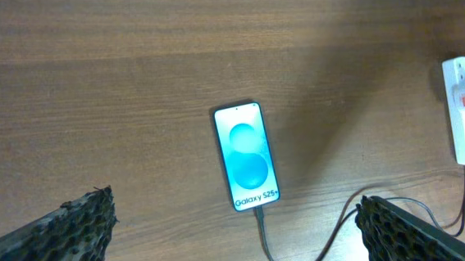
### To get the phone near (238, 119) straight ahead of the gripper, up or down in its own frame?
Move the gripper down.

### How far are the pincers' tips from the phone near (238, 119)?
31.9 centimetres away.

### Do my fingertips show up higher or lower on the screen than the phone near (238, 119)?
The fingertips are lower in the 2D image.

